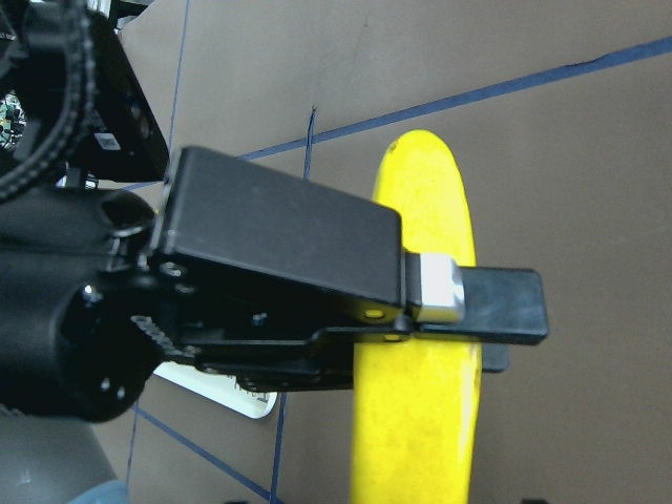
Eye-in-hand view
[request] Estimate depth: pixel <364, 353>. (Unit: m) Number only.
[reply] 0.145
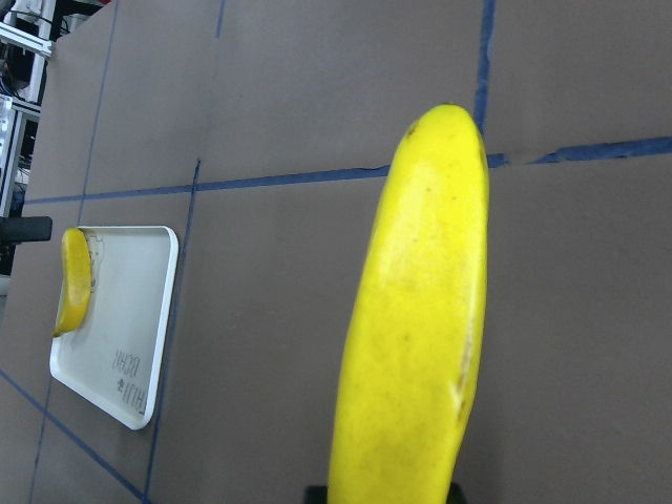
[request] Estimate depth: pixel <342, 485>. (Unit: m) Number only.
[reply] 0.122
